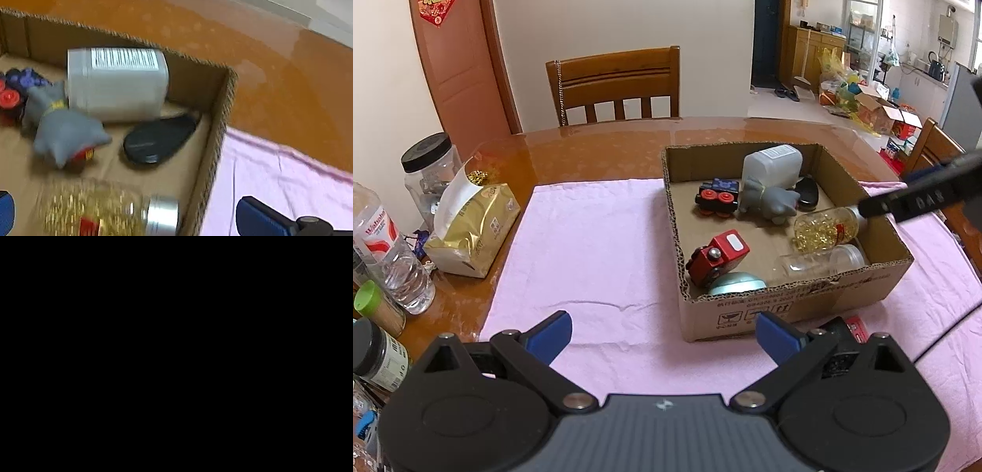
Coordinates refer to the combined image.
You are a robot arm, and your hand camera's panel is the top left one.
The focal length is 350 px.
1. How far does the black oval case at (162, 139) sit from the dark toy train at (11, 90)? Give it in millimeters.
About 140 millimeters.
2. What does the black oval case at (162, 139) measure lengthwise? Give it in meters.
About 0.067 meters.
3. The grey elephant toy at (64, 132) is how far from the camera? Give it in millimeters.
About 260 millimeters.
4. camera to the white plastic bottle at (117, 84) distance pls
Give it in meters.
About 0.283 meters.
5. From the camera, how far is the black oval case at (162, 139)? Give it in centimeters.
About 30.0 centimeters.
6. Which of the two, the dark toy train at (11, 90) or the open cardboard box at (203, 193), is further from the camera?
The dark toy train.
